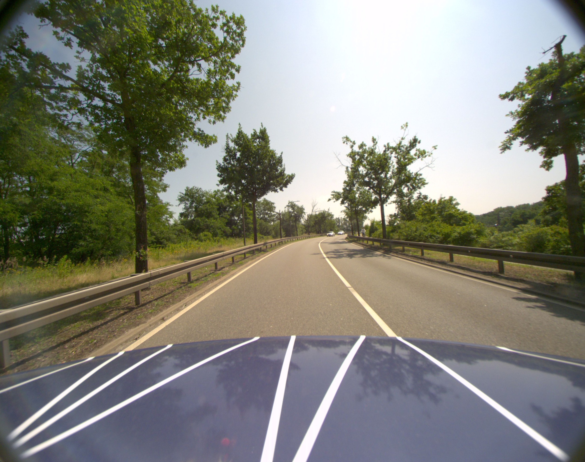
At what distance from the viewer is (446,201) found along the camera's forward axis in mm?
20614

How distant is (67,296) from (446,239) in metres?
19.5

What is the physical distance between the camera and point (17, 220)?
1066 cm

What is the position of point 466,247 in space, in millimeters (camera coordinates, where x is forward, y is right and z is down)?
(12015, 10124, 824)

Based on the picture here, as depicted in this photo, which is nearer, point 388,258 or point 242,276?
point 242,276

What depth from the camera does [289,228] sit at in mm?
53849

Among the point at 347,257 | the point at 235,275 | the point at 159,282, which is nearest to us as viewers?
the point at 159,282

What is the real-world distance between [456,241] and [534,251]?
4.13 metres

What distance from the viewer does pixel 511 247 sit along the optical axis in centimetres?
990

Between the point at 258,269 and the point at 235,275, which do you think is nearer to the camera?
the point at 235,275

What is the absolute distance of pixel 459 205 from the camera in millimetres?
20061

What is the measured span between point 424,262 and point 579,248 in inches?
168

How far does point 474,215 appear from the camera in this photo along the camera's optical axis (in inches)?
753

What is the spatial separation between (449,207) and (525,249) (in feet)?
38.8

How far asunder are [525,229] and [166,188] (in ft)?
97.9

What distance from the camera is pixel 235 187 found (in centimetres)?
1562

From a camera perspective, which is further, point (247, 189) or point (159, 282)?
point (247, 189)

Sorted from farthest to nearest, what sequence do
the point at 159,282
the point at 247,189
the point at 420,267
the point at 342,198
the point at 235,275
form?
1. the point at 342,198
2. the point at 247,189
3. the point at 420,267
4. the point at 235,275
5. the point at 159,282

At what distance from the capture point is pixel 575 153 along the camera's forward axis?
15.5 ft

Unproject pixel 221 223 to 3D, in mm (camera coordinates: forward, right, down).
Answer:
(36628, -12849, -1812)

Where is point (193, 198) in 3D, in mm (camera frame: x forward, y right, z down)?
(33611, -16406, -5715)

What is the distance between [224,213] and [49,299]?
38175mm

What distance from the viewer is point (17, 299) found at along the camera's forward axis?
562 cm
